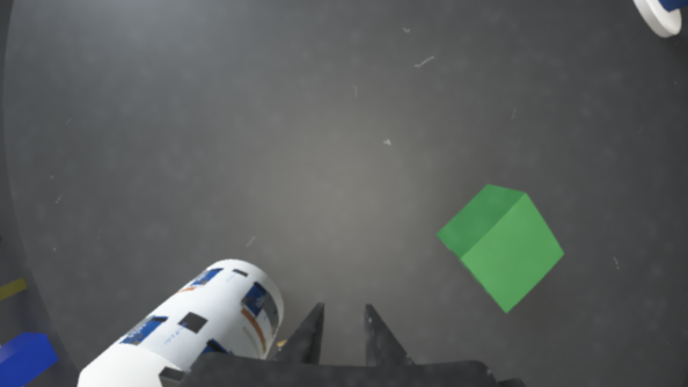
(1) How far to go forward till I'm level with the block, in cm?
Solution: about 0.9 cm
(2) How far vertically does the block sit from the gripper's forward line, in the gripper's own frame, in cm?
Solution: 3.1 cm up
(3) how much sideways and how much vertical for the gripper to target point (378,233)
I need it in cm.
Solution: 2.1 cm right, 2.5 cm up
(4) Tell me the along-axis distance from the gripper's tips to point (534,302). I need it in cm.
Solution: about 5.9 cm
